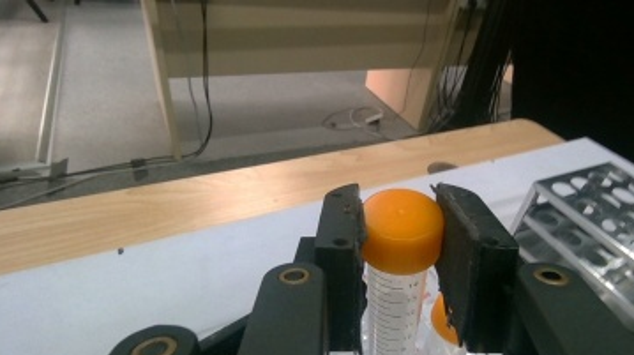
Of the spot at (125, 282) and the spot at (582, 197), the spot at (125, 282) is lower.
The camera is 0.230m above the work surface.
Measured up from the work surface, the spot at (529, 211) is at 0.045m.
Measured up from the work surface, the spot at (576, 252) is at 0.044m.
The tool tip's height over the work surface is 0.158m.
